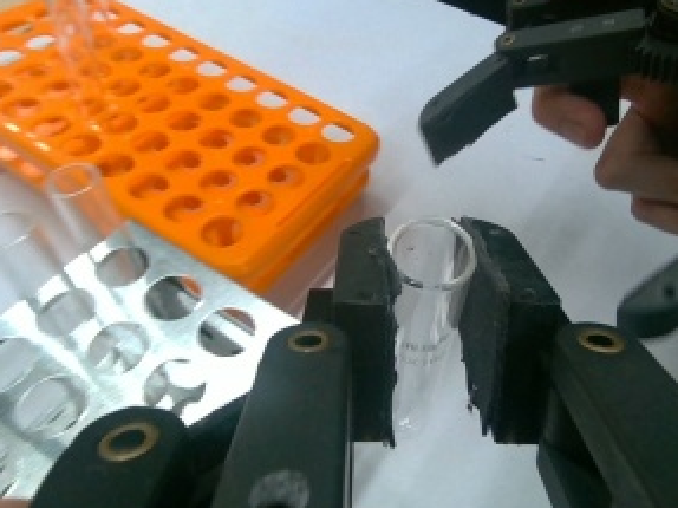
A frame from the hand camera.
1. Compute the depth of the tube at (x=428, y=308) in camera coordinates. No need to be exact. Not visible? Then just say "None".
0.09 m
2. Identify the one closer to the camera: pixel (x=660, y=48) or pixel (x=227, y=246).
pixel (x=660, y=48)
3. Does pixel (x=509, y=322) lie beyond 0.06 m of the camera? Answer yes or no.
yes
